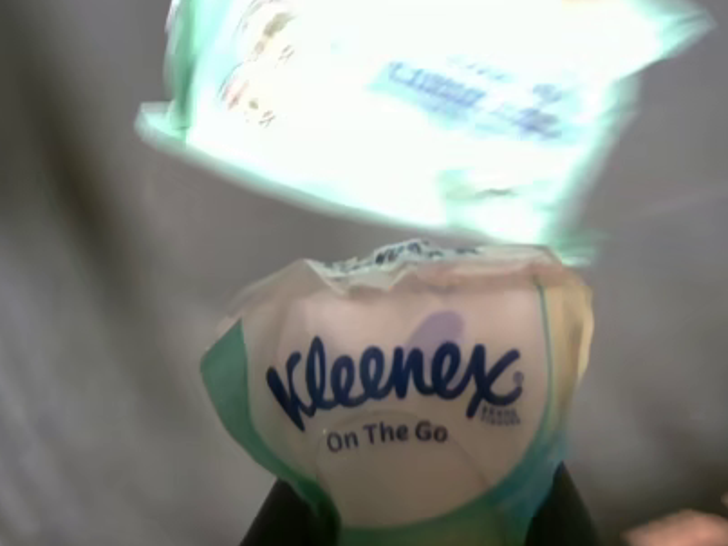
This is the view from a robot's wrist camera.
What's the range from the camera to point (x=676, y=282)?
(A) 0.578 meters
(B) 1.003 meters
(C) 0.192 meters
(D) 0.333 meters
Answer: (C) 0.192 meters
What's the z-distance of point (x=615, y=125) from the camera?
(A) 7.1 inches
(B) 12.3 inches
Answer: (A) 7.1 inches
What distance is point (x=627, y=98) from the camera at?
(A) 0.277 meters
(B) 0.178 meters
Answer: (B) 0.178 meters
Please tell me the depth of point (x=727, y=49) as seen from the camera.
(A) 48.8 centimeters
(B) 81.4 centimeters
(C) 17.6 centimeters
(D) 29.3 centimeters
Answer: (C) 17.6 centimeters
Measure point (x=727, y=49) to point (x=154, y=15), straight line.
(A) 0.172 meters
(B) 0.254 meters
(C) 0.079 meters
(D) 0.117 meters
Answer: (A) 0.172 meters
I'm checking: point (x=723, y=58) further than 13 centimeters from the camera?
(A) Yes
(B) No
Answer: (A) Yes
